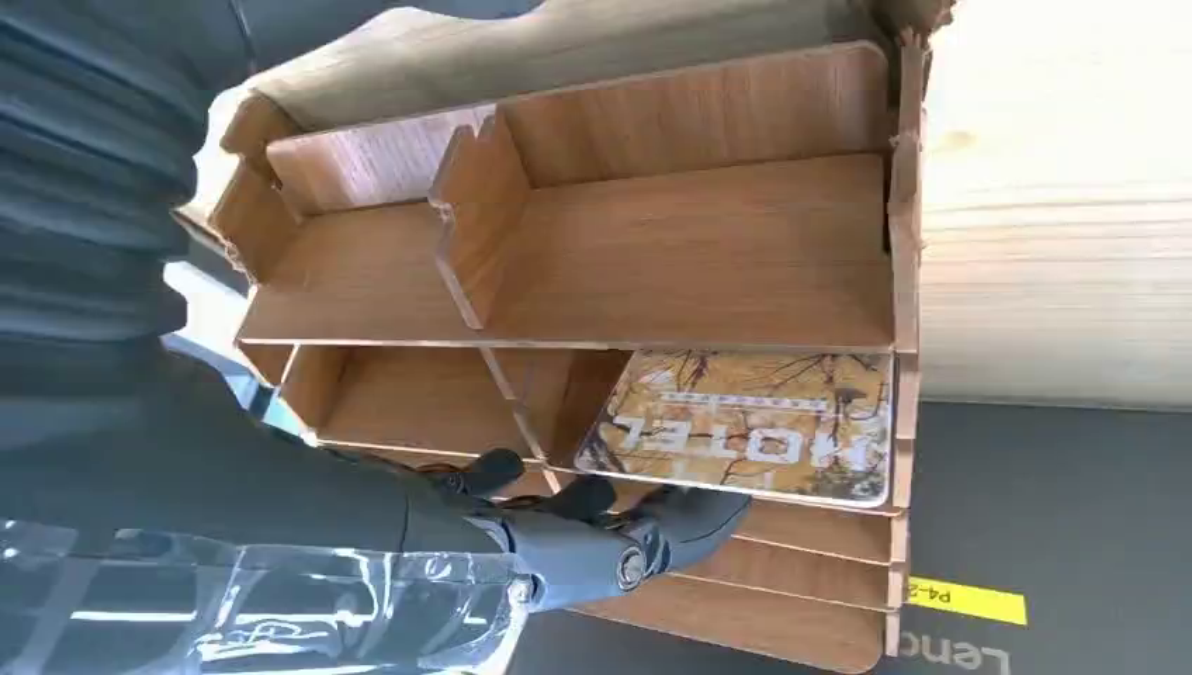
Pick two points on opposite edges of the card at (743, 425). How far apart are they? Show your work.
Actual span ≈ 5.2 cm
Edges: (597, 421), (890, 430)
Span in the image = √((890 - 597)² + (430 - 421)²) = 293 px
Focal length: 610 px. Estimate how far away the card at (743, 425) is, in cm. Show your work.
Depth = focal length · actual span / span in the image = 610 · 5.2 / 293 = 10.8 cm
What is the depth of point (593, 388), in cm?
19.1
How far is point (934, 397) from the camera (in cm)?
31.0
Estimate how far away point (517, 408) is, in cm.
16.8
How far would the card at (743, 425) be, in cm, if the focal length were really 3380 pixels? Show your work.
Depth = focal length · actual span / span in the image = 3380 · 5.2 / 293 = 60.0 cm
